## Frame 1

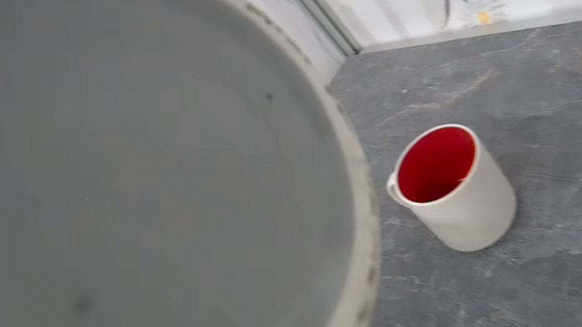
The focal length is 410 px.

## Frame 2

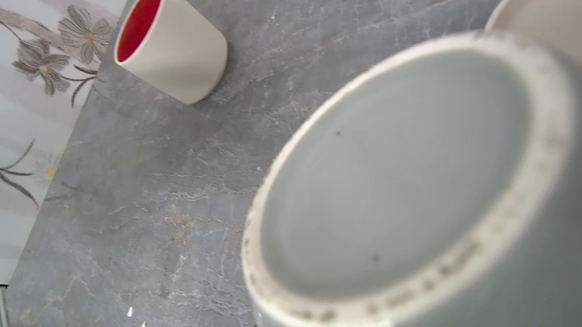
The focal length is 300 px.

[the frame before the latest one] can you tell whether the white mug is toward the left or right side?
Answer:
Right
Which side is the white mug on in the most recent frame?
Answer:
Left
